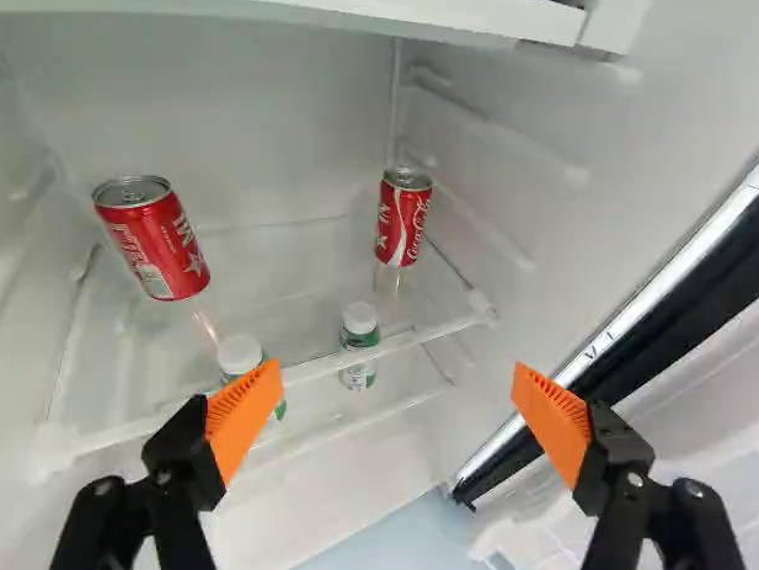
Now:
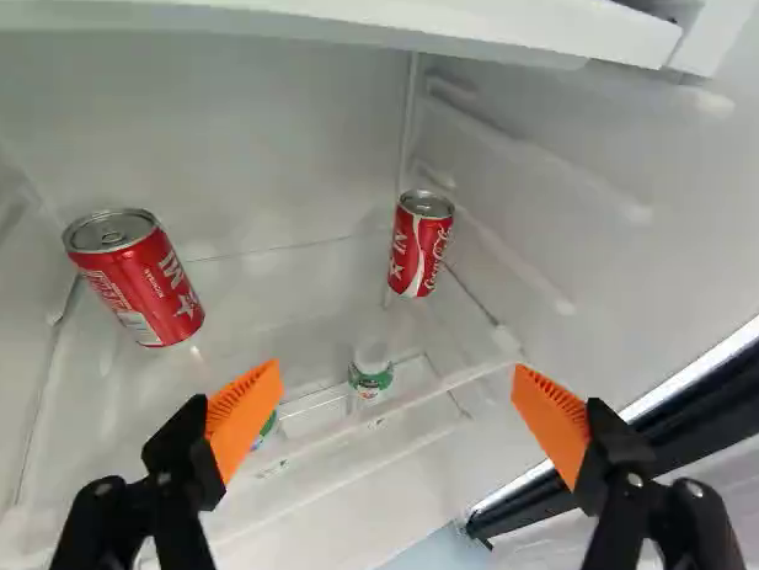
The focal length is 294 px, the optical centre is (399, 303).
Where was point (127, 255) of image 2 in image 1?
[146, 212]
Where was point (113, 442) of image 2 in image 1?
[128, 389]
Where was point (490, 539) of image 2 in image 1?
[474, 502]
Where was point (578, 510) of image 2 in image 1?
[544, 456]
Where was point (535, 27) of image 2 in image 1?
[454, 14]
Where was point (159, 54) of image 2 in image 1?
[172, 44]
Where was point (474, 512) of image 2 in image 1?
[460, 479]
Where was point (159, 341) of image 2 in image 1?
[171, 294]
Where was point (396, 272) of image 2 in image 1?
[382, 242]
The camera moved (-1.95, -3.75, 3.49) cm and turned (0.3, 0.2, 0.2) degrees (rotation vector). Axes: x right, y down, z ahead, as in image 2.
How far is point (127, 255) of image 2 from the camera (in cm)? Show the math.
Match in image 1: (146, 212)
Lens distortion: small
Corrected for the turn = (146, 212) rotated by (-0.3, -0.2, -0.2) degrees = (144, 214)
Parallax in y = 214 − 255 = -41 px
Pixels from centre = 214 − 303 = -89 px
Depth = (focal length × move down − pixels from centre × move ahead) ÷ parallax = (294 × (-3.75) − (-89) × 3.49) ÷ (-41) = (-1102.5 − (-310.61)) ÷ (-41) = -791.89 ÷ (-41) = 19.3 cm
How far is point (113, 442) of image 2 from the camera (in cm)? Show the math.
Match in image 1: (128, 389)
Lens distortion: small
Corrected for the turn = (128, 389) rotated by (-0.3, -0.2, -0.2) degrees = (126, 392)
Parallax in y = 392 − 442 = -50 px
Pixels from centre = 392 − 303 = 89 px
Depth = (focal length × move down − pixels from centre × move ahead) ÷ parallax = (294 × (-3.75) − 89 × 3.49) ÷ (-50) = (-1102.5 − 310.61) ÷ (-50) = -1413.11 ÷ (-50) = 28.3 cm
